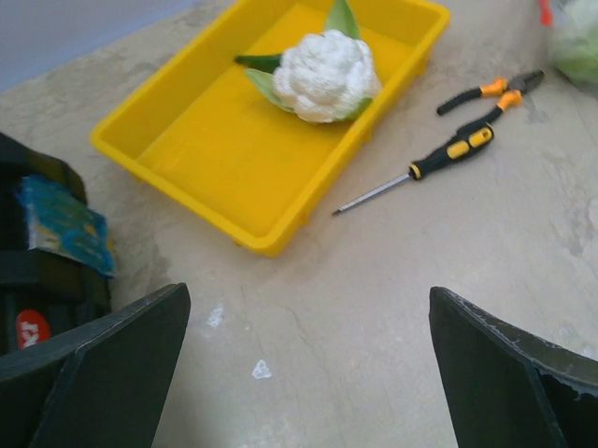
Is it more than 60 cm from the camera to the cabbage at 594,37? no
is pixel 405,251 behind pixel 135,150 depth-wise no
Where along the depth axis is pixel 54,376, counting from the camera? Maybe 7.7 cm.
